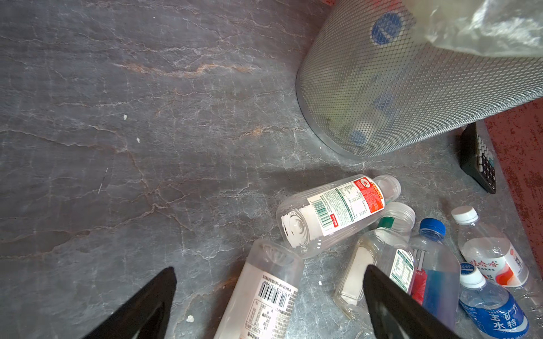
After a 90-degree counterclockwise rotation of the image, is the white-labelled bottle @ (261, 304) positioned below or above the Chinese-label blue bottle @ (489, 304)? Below.
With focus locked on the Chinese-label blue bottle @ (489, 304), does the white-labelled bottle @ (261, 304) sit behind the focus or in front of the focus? In front of the focus.
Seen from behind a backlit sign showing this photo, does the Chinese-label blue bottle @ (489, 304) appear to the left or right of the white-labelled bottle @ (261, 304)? Left.
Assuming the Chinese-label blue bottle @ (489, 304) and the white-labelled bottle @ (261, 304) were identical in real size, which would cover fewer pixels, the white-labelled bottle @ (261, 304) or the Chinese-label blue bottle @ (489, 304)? The Chinese-label blue bottle.
